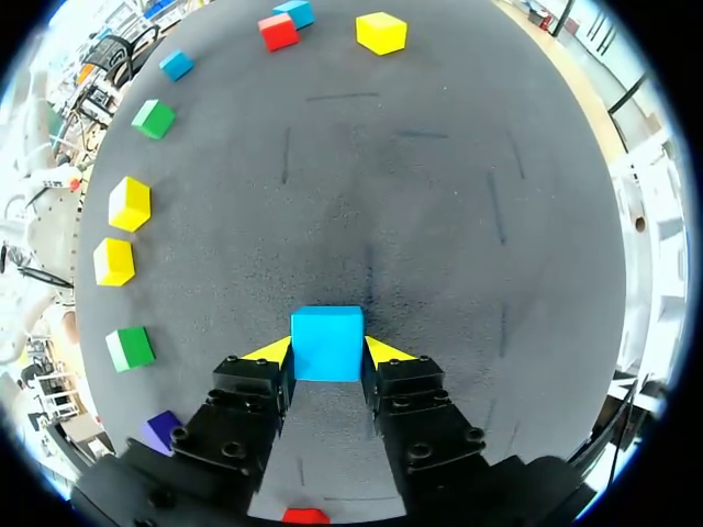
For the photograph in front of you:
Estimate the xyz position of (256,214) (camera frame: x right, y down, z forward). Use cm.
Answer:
(-4.8, -2.4, 13.2)

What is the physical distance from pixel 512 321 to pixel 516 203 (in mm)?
75

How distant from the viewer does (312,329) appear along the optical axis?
8.9cm

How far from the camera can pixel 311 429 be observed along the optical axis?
11.5cm

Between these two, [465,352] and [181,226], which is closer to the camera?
[465,352]

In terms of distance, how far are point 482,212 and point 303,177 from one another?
110 millimetres

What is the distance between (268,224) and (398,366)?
10.1 centimetres

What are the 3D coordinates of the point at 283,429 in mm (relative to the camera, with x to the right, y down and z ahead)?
(-34, 113, 116)

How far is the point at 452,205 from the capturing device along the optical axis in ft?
0.394

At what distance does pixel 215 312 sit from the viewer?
12.9 cm

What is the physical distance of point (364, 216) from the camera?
0.410 ft

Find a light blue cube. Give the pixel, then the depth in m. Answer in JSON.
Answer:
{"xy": [326, 335], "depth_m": 0.089}

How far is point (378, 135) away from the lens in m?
0.129

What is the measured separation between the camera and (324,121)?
5.30 inches

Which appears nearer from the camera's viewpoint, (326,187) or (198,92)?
(326,187)

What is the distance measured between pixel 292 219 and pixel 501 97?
0.199 metres

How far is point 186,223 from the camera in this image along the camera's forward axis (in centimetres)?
13.8
